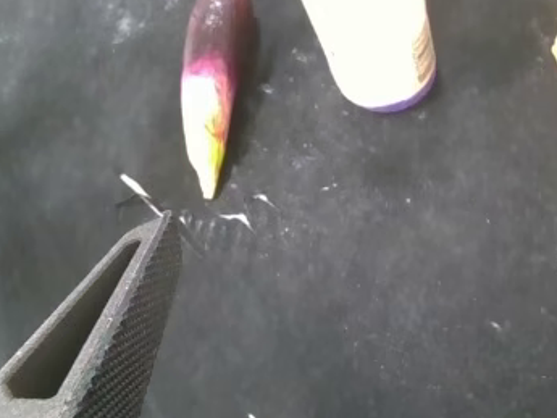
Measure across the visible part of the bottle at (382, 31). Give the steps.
True size ≈ 6.0 cm
Endpoints: (320, 43), (426, 24)
Size in the image = √((426 − 320)² + (43 − 24)²) = 108 px
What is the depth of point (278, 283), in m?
0.316
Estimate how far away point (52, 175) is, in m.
0.422
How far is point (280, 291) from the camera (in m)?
0.314
